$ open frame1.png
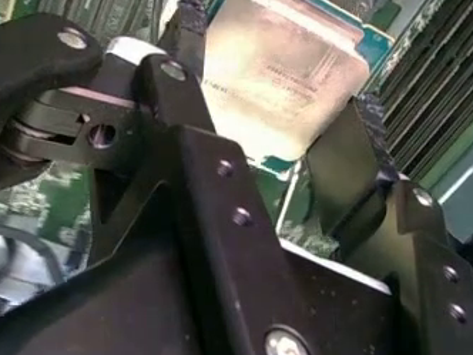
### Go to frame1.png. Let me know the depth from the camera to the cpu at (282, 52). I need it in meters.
0.139 meters

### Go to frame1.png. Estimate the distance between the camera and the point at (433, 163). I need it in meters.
0.224 meters

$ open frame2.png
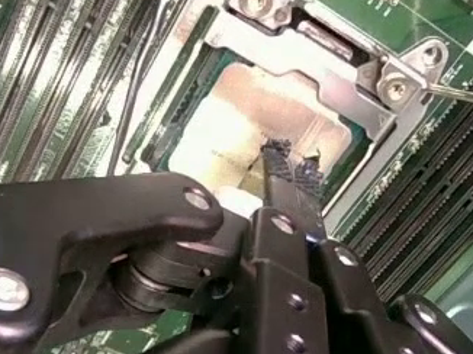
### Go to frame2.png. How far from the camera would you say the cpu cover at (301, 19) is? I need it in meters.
0.157 meters

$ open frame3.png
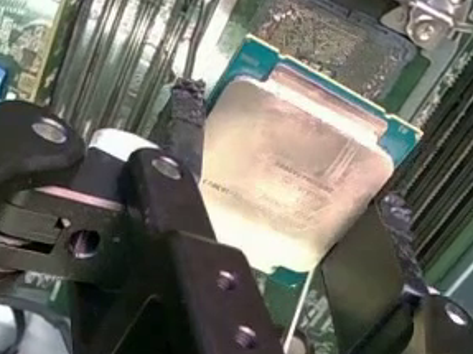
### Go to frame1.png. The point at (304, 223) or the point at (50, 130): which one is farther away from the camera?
the point at (304, 223)

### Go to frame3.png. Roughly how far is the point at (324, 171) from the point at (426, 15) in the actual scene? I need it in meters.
0.085 meters

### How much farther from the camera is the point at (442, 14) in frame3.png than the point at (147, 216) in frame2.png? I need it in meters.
0.104 meters

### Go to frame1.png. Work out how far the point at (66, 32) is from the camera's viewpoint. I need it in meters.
0.102 meters

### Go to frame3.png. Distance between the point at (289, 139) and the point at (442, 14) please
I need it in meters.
0.091 meters

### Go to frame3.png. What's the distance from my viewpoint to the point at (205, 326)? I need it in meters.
0.075 meters

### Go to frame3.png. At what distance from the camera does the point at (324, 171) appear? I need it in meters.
0.145 meters

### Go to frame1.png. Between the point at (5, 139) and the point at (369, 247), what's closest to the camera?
the point at (5, 139)

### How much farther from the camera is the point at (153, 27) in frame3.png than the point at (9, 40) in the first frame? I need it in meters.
0.121 meters

